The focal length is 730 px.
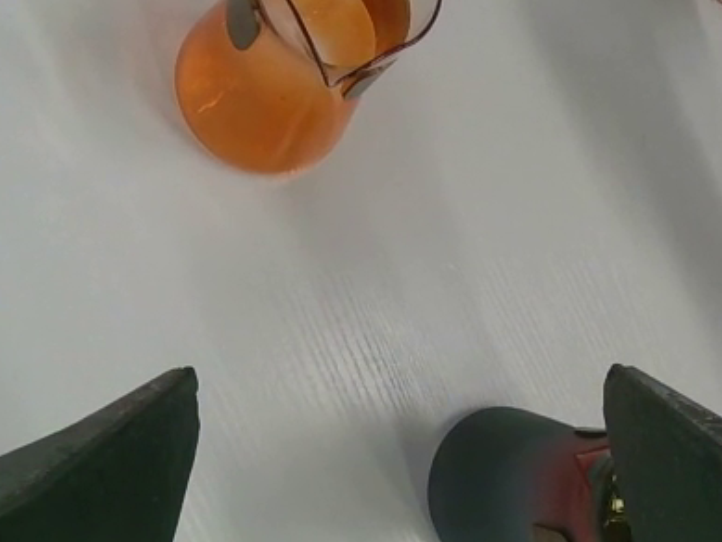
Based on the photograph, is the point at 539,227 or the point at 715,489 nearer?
the point at 715,489

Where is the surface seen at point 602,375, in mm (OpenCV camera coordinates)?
(151, 65, 441)

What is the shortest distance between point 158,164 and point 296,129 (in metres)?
0.070

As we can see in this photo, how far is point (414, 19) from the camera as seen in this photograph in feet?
0.954

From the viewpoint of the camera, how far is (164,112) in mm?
362

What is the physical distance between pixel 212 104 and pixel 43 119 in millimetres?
76

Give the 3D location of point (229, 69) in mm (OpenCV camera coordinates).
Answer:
(-56, -86, 318)

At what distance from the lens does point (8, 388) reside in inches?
12.37

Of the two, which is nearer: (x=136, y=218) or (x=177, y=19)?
(x=136, y=218)

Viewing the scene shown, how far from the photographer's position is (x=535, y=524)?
1.006 ft

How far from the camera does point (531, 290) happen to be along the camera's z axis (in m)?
0.430

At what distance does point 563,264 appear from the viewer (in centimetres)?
44.4

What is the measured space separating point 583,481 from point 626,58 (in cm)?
33.4

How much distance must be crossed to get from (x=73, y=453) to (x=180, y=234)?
26.3 cm

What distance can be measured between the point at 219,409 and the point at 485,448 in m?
0.131

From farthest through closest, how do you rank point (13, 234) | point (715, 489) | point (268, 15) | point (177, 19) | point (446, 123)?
point (446, 123), point (177, 19), point (13, 234), point (268, 15), point (715, 489)

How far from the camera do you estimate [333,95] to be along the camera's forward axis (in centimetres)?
31.1

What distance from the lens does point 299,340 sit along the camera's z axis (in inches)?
14.50

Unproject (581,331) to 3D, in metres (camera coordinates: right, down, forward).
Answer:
(0.137, 0.037, 0.440)

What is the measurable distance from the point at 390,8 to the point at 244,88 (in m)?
0.072

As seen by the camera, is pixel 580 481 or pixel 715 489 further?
pixel 580 481

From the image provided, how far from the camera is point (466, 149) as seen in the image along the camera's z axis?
429 millimetres

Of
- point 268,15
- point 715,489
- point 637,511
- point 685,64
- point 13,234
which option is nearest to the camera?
point 715,489
